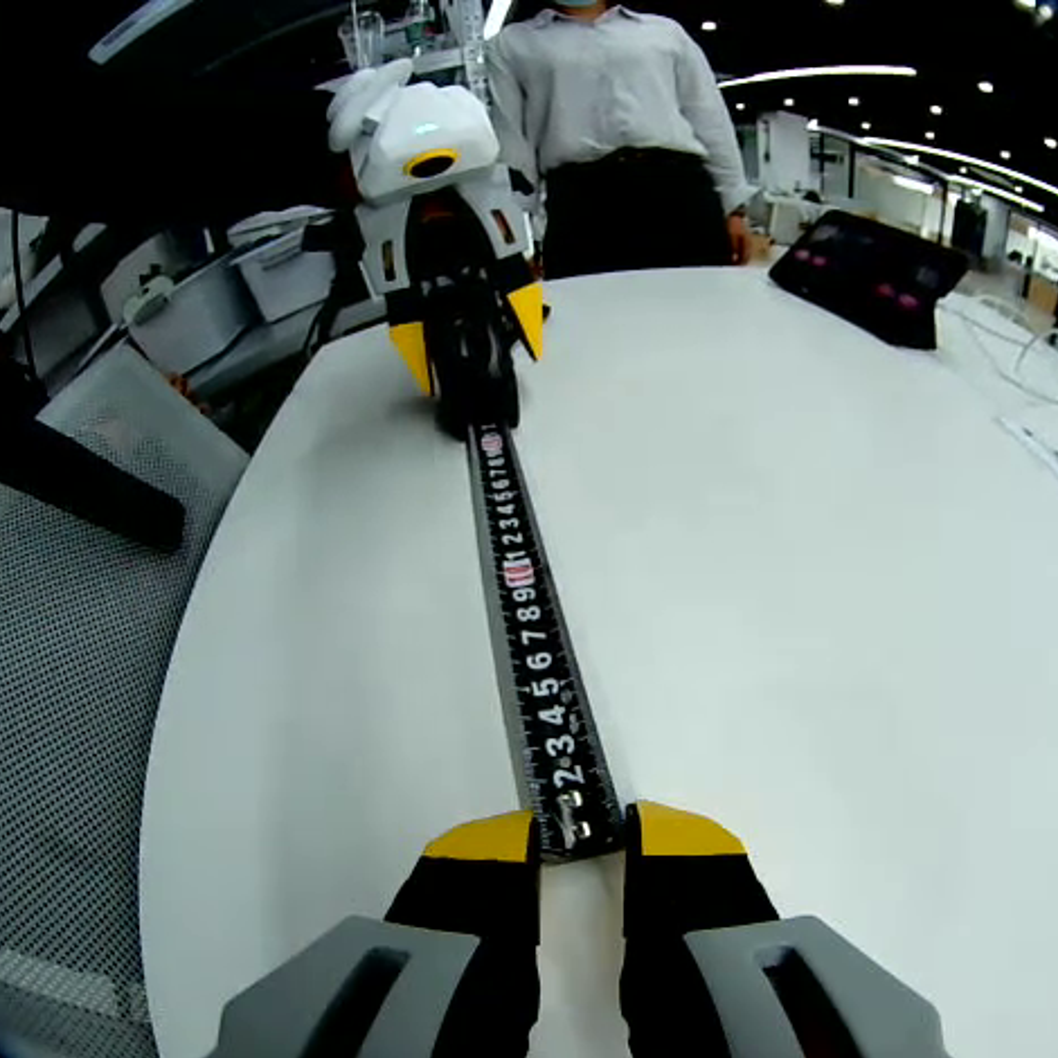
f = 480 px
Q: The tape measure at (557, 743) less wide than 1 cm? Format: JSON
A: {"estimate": false}
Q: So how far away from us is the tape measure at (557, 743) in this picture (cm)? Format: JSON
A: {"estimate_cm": 13.4}
